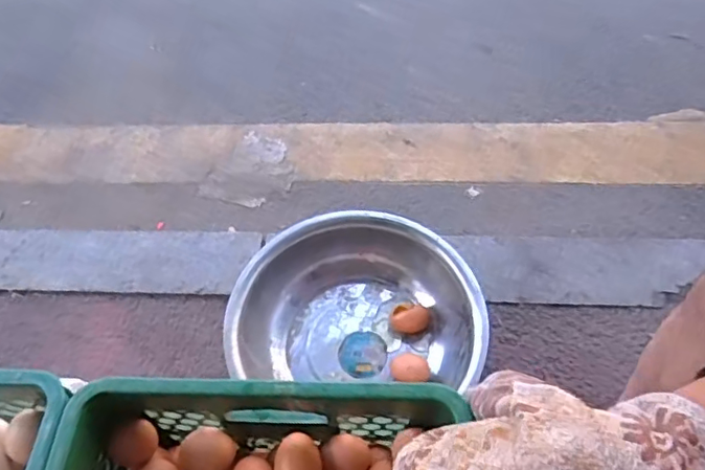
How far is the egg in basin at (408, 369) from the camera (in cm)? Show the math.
Opposite edges: (389, 368), (430, 368)
Real size ≈ 5.5 cm
Size in pixels = 430 − 389 = 41 px
Focal length ≈ 600 px
Distance = focal length × real size / size in pixels = 600 × 5.5 / 41 = 80.5 cm
